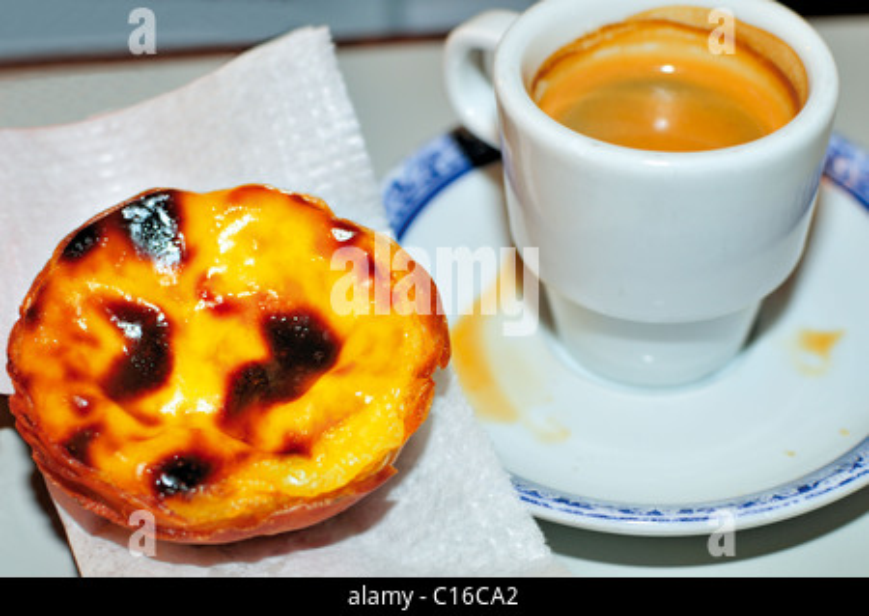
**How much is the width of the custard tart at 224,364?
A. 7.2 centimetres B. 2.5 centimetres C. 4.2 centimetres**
A.

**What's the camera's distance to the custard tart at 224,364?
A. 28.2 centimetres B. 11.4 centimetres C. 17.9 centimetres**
A.

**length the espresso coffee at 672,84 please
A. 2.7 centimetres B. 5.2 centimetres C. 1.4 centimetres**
B.

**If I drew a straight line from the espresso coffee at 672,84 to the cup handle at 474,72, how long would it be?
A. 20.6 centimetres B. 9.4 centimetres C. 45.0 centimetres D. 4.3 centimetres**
D.

